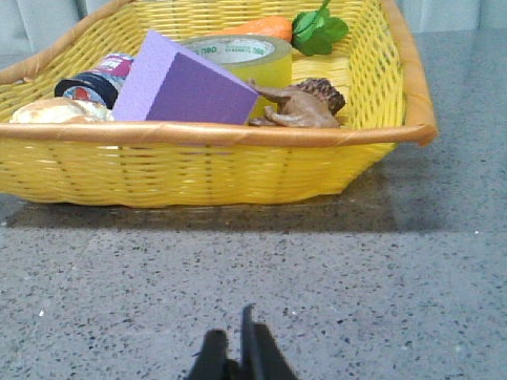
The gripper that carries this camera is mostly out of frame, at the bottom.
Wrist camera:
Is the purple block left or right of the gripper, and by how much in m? 0.036 meters to the left
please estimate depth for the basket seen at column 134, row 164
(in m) 0.271 meters
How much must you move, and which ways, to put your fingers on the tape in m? 0.019 meters to the right, then 0.051 meters up, then 0.315 meters forward
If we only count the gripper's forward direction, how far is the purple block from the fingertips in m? 0.199 meters
